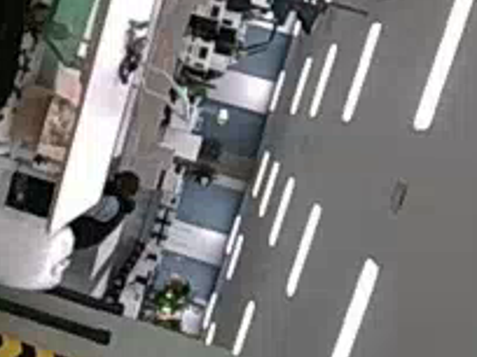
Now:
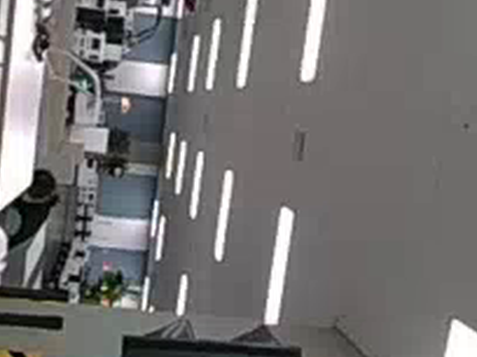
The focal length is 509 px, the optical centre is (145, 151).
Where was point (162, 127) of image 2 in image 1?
[258, 143]
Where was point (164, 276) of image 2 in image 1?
[231, 298]
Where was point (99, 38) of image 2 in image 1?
[207, 47]
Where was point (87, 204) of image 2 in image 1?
[169, 208]
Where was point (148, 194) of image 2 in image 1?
[231, 209]
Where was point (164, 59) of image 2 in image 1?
[272, 75]
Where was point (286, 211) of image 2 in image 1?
[371, 264]
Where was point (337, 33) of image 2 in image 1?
[464, 85]
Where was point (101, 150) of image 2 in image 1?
[192, 157]
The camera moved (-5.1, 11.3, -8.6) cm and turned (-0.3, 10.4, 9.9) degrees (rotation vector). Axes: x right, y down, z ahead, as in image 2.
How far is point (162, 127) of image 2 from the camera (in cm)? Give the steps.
In image 1: (258, 143)
Lens distortion: small
With the camera's turn undone = (258, 143) rotated by (0.3, -10.4, -9.9) degrees = (161, 130)
Disparity in y = 130 - 127 = 3 px, too small to triangulate
Depth by eye ≈ 1113.2 cm
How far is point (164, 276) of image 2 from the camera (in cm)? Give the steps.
In image 1: (231, 298)
Lens distortion: small
With the camera's turn undone = (231, 298) rotated by (0.3, -10.4, -9.9) degrees = (161, 284)
Disparity in y = 284 - 276 = 8 px, too small to triangulate
Depth by eye ≈ 1045.2 cm
